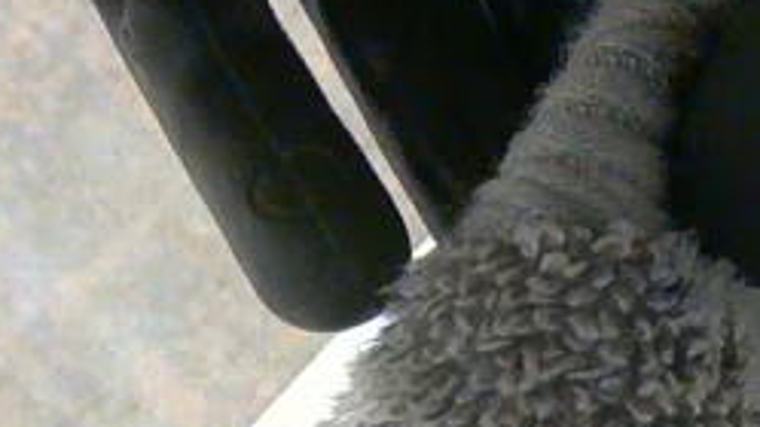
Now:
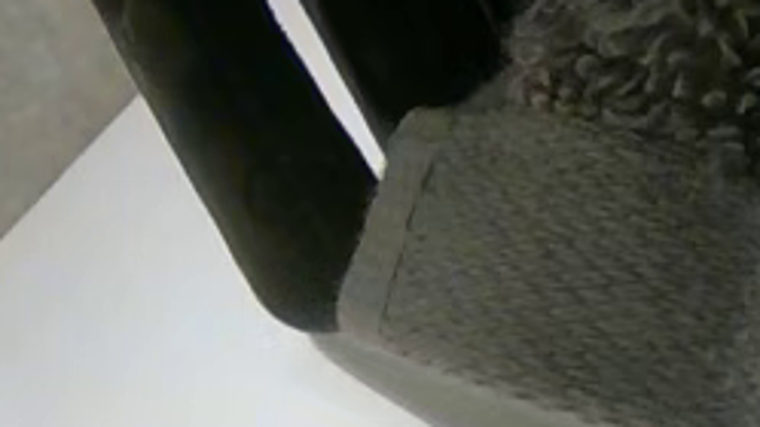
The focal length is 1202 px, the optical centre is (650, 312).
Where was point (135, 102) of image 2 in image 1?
hidden
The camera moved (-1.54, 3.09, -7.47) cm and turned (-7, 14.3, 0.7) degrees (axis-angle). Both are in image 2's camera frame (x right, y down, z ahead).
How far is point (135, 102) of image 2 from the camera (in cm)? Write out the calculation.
Match in image 1: hidden, so can't triangulate
Depth ≈ 68.8 cm
